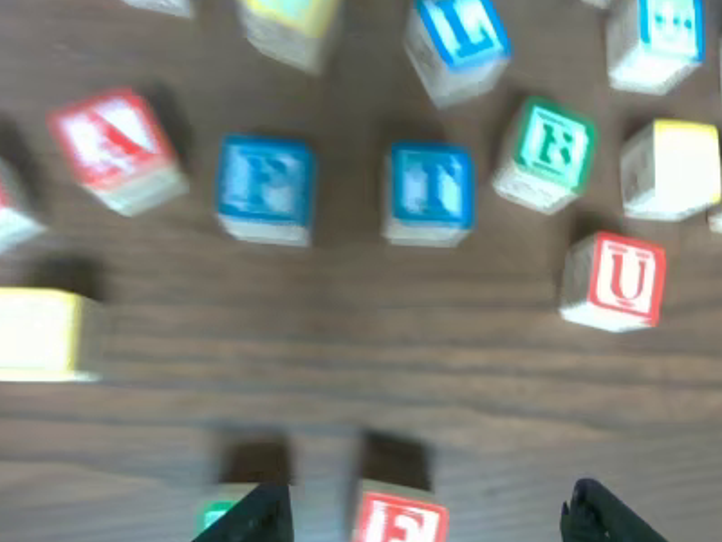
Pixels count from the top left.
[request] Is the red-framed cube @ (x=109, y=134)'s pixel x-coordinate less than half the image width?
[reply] yes
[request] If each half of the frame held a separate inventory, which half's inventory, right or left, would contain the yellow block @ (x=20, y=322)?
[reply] left
